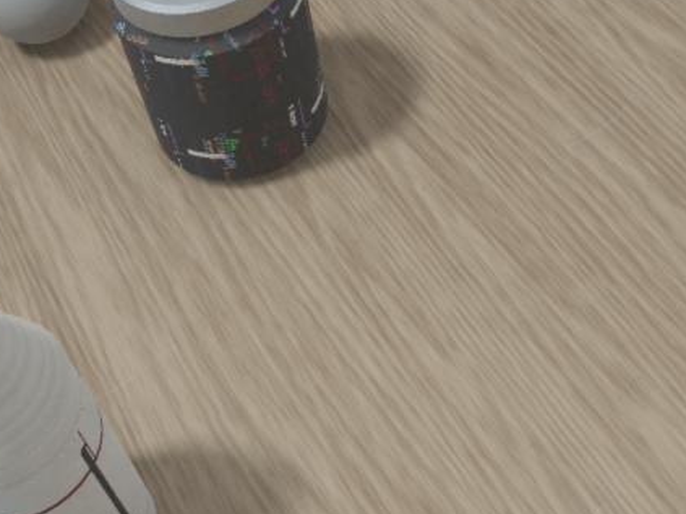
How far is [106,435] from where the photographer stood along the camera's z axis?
1.206 feet

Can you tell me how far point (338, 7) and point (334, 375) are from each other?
0.195 metres

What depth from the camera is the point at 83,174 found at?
1.693 feet

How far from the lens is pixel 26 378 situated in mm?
325

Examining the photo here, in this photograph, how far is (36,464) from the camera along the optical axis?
13.13 inches

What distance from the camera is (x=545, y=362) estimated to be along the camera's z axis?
17.03 inches

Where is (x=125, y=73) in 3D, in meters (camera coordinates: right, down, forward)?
(-0.097, -0.082, 0.549)

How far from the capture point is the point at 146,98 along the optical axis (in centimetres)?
47.7

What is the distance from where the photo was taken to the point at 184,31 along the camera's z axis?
0.434 m

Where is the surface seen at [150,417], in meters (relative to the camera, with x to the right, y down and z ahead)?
(-0.070, 0.058, 0.441)

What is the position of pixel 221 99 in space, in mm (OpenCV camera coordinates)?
(-45, -59, 458)

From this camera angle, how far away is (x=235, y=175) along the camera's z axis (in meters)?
0.493

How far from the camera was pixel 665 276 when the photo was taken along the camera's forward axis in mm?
448
